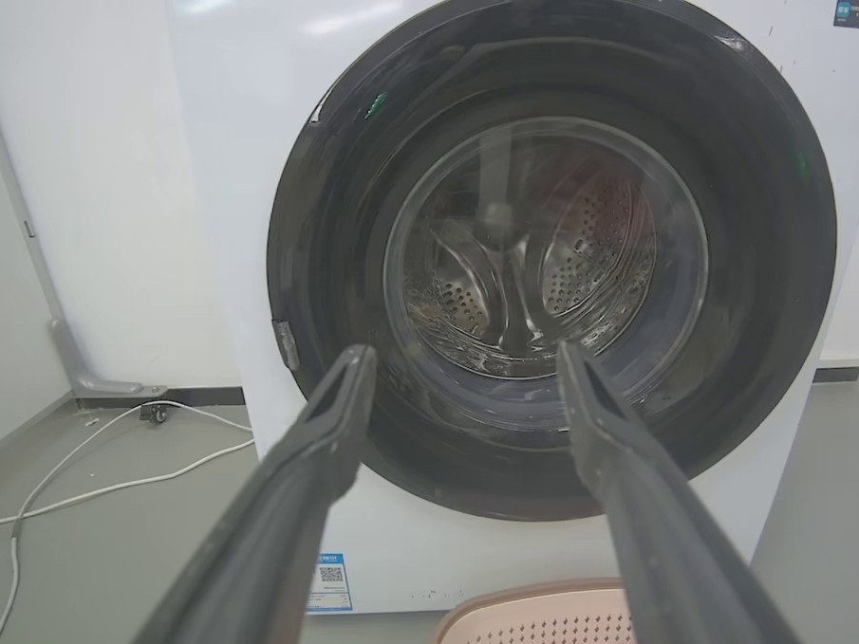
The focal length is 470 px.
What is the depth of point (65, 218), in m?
0.954
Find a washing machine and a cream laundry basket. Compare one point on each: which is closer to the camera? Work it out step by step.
Washing machine: pixel (514, 176), depth ≈ 43.0 cm
Cream laundry basket: pixel (523, 634), depth ≈ 52.8 cm
Depths: 43.0 < 52.8
Closer: washing machine
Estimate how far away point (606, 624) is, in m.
0.538
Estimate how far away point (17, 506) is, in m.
0.850
